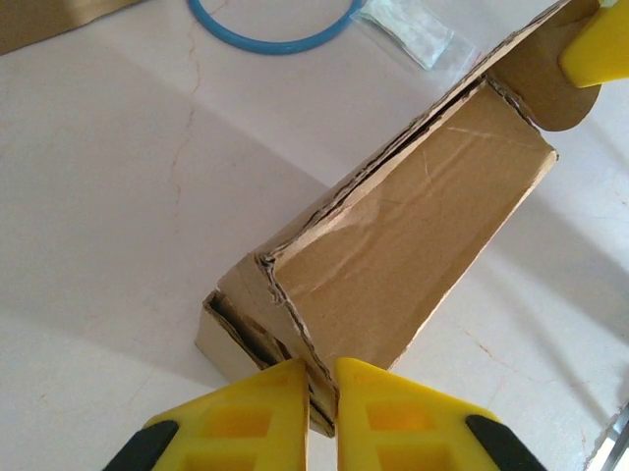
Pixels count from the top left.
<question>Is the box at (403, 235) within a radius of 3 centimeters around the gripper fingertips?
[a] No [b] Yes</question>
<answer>[a]</answer>
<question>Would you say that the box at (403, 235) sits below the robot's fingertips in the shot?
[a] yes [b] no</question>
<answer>[b]</answer>
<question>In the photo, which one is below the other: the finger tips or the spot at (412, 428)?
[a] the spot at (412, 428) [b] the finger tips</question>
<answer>[a]</answer>
